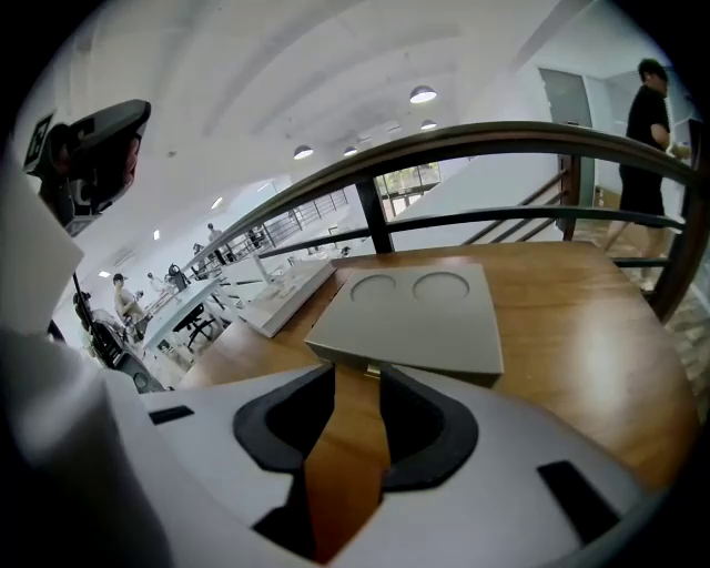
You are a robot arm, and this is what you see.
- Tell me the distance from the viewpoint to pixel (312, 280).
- Approximately 43.2 centimeters.
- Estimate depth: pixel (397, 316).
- Approximately 21.1 centimeters.
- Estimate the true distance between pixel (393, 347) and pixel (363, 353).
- Approximately 3.5 centimeters.
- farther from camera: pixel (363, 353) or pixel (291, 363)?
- Pixel (291, 363).
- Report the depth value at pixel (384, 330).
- Approximately 20.1 centimeters.
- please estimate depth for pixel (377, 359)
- Approximately 17.3 centimeters.
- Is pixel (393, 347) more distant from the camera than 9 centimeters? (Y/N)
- Y.
